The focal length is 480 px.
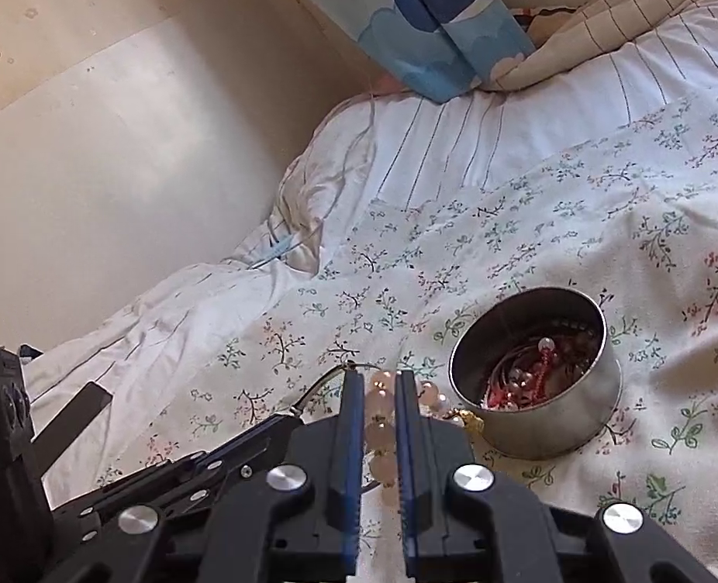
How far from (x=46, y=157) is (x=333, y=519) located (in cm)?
96.7

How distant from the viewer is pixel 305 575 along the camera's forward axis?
6.7 cm

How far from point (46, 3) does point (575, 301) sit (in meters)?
1.19

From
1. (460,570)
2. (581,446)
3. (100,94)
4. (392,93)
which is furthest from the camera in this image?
(392,93)

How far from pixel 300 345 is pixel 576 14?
839mm

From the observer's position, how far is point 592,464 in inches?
8.50

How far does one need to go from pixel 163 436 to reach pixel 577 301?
0.42 meters

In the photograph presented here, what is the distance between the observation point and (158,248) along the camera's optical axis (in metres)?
0.89

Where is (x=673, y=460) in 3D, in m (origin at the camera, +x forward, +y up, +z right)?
(0.178, -0.082, 0.146)

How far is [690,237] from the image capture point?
0.838 feet

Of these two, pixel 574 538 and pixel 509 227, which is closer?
pixel 574 538

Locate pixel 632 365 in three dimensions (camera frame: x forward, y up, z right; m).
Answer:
(0.255, -0.047, 0.166)

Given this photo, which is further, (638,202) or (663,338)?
(638,202)

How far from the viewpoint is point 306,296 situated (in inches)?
24.54

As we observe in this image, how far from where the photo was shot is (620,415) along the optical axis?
23.5 centimetres

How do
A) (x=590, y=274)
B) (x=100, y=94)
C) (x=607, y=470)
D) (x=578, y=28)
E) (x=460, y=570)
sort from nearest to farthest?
(x=460, y=570) < (x=607, y=470) < (x=590, y=274) < (x=578, y=28) < (x=100, y=94)

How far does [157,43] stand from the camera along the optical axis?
945 millimetres

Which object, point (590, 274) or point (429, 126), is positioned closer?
point (590, 274)

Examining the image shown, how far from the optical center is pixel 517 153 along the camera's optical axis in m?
0.66

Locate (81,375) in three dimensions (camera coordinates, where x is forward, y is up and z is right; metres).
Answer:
(0.572, -0.119, -0.382)

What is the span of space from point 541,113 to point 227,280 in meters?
0.57

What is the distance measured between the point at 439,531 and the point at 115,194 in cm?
95.2

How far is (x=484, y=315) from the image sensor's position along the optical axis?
0.31 m
